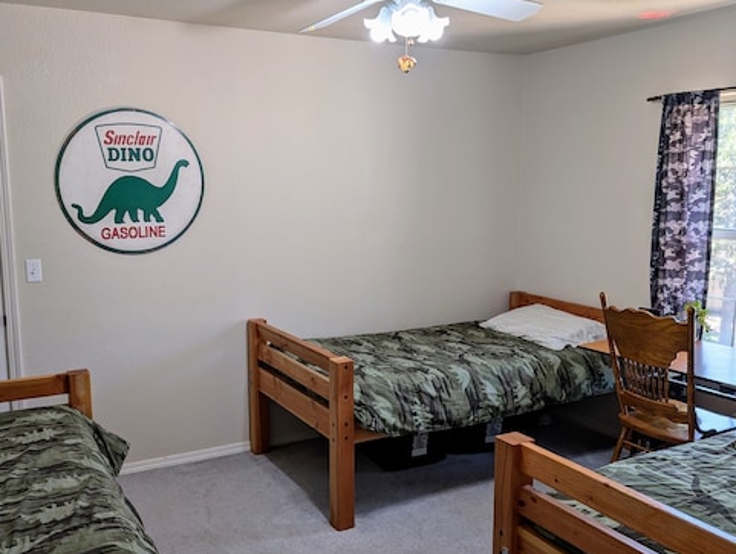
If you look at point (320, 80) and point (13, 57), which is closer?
point (13, 57)

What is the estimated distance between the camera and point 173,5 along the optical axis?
3.02m

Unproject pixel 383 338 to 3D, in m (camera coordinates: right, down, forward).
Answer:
(0.09, 0.38, 3.98)

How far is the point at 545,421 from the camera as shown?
158 inches

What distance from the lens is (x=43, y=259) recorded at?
3.16 metres

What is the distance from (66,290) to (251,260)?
3.27ft

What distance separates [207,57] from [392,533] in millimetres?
2595

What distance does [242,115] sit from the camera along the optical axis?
359 centimetres

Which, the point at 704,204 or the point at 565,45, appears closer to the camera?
the point at 704,204

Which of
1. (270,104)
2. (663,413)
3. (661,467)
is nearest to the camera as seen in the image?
(661,467)

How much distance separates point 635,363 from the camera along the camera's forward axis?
10.1 ft

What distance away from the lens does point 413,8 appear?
2.23m

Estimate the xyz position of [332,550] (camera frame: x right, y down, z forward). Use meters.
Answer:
(-0.15, 1.16, 2.72)

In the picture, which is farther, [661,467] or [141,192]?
[141,192]

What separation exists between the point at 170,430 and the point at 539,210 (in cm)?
280

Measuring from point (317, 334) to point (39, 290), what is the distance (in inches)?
62.4

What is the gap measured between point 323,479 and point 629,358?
1.65 meters

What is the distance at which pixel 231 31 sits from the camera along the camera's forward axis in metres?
3.50

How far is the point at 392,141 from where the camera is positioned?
4.10 m

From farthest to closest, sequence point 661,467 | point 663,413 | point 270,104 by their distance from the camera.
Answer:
point 270,104
point 663,413
point 661,467

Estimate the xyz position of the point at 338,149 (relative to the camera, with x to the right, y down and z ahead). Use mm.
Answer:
(-179, -775, 3914)

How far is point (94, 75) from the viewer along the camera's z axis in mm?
3195

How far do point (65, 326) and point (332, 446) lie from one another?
152 centimetres
